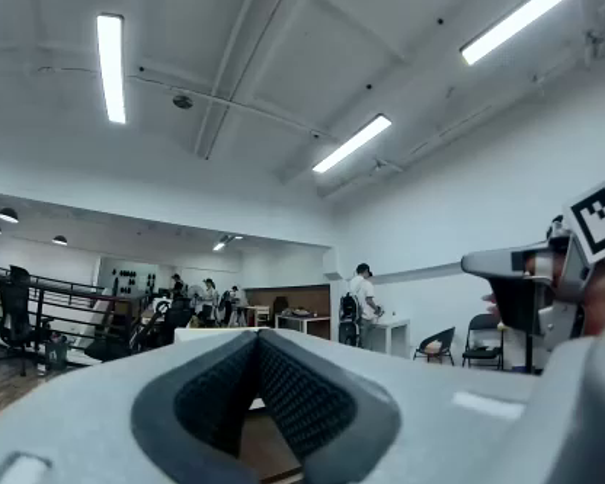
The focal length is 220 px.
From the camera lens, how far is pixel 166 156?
279.0cm

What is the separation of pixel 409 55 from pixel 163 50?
2.552m

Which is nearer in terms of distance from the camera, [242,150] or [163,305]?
[163,305]

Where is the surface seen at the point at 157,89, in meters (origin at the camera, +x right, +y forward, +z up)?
(-1.687, 1.915, 1.874)

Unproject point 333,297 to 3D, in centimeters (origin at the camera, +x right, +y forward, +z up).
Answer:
(62.7, 434.8, -108.6)

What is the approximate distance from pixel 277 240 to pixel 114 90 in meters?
3.110

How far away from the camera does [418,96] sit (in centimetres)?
222.8

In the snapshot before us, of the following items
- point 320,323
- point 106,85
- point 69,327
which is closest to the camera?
point 106,85

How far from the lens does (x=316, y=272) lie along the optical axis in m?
4.776

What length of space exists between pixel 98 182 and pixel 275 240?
9.684 feet

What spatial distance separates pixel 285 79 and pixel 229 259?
4150mm

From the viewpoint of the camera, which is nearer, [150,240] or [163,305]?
[163,305]

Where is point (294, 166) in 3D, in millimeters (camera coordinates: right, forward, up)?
(-115, 3699, 1318)

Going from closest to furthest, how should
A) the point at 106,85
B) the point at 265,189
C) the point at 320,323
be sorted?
the point at 106,85
the point at 265,189
the point at 320,323

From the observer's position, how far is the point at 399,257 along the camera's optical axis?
346.2 centimetres

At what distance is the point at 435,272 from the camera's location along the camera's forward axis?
3.088 m

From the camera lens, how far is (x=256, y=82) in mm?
1990

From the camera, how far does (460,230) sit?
276.9 centimetres

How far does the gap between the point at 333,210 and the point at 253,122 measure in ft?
8.216

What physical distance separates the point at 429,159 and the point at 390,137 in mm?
770

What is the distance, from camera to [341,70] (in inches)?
80.16

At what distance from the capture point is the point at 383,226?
146.63 inches
